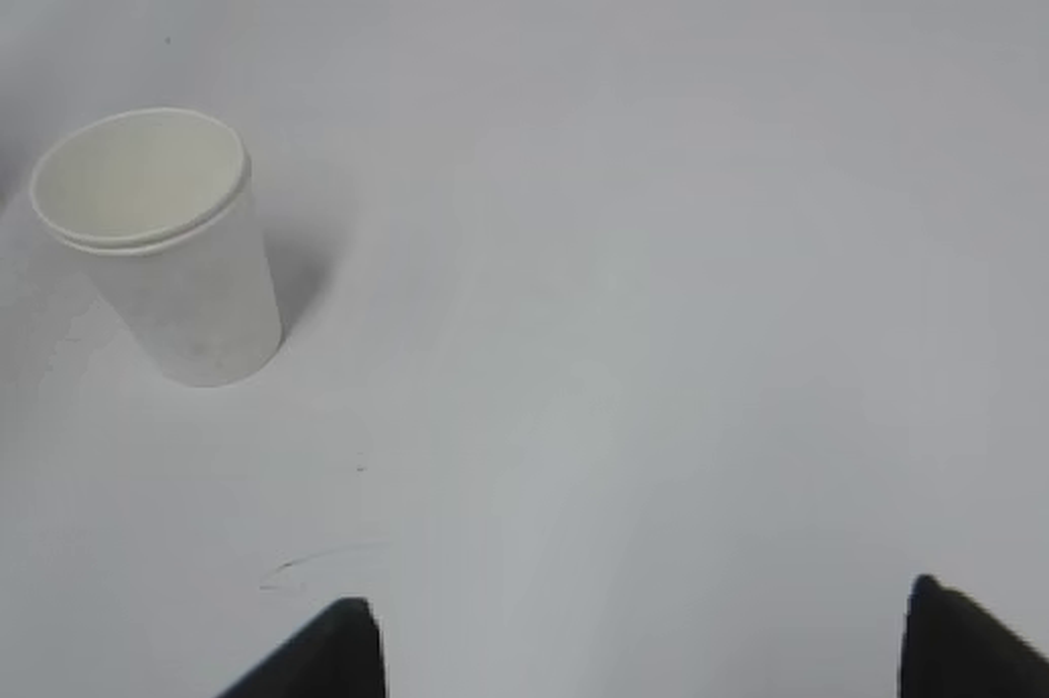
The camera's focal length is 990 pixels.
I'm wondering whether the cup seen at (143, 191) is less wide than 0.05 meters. no
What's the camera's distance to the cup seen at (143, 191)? 38.8 centimeters from the camera.
